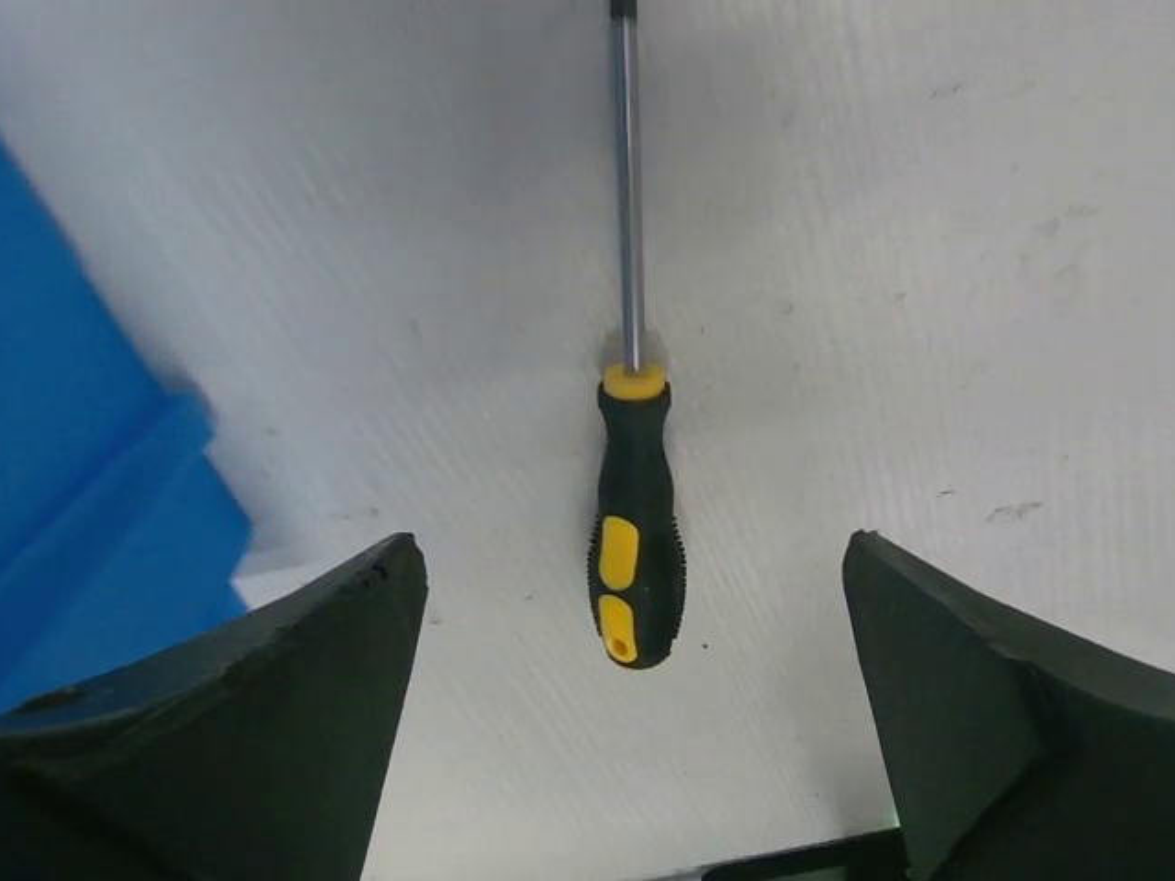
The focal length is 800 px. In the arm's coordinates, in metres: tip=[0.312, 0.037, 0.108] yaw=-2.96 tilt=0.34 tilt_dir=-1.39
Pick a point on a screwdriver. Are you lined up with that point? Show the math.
Screwdriver: pixel (634, 549)
Spot straight below the gripper: (640, 349)
Error right in the image ≈ -0.002 m
Error up in the image ≈ -0.058 m
Image right, in the arm's axes = (cos(yaw), sin(yaw)) = (cos(-2.96), sin(-2.96)) = (-0.984, -0.181)
Image up, in the arm's axes = (-sin(yaw), cos(yaw)) = (0.181, -0.984)
Move = error right · image right + error up · image up = -0.002 · (-0.984, -0.181) + (-0.058) · (0.181, -0.984) = (-0.009, 0.057) m
Target = tip + move = (0.312, 0.037) + (-0.009, 0.057) = (0.303, 0.094) m
Distance to move = √((-0.009)² + 0.057²) = 0.058 m
Lined up (within 0.02 m)? 0.058 ≥ 0.02, so no
